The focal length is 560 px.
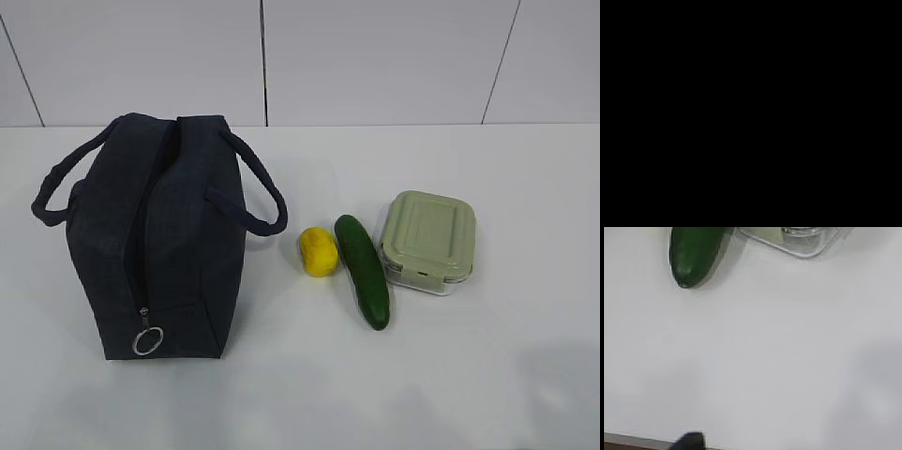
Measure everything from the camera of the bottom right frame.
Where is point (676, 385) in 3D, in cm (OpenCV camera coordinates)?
(-5.3, 3.4, 40.9)

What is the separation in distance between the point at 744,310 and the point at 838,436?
0.132 meters

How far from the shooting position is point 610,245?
1.654 ft

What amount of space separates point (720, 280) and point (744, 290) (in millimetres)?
23

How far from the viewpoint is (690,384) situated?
408 mm

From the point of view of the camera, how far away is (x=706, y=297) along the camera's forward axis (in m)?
0.453

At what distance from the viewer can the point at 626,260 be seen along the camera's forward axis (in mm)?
491

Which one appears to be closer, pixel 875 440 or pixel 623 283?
pixel 875 440

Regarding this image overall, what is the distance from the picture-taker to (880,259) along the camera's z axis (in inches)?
17.67

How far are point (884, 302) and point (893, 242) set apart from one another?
0.066m

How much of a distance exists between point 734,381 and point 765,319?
5.8cm

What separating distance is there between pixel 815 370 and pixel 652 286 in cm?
15.7

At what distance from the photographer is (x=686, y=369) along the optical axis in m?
0.416

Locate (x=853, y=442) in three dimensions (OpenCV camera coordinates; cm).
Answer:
(6.5, 6.8, 35.9)

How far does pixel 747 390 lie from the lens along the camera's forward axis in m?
0.397

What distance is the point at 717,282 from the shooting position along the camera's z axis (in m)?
0.461

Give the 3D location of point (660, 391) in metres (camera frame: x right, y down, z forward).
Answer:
(-0.064, 0.037, 0.408)

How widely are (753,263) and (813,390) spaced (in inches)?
5.24

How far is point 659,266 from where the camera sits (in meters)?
0.482
